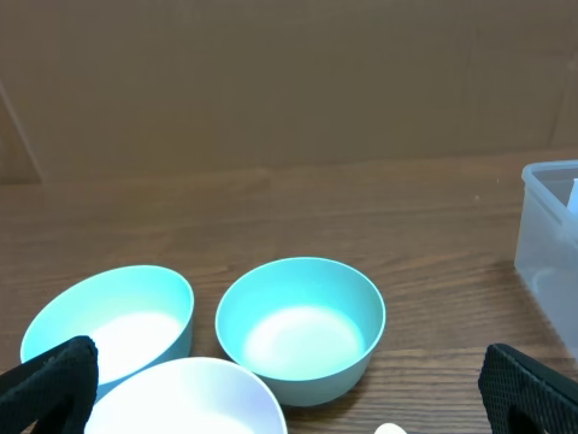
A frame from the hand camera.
Point <31, 125> sits 23.3 inches from the camera.
The depth of point <36, 254> is 17.9 inches.
As far as I can tell, point <170, 321> is 13.2 inches from the camera.
The straight-line distance between point <170, 321> and point <140, 355> is 1.5 inches.
Point <121, 212> has a depth from the camera of 20.9 inches.
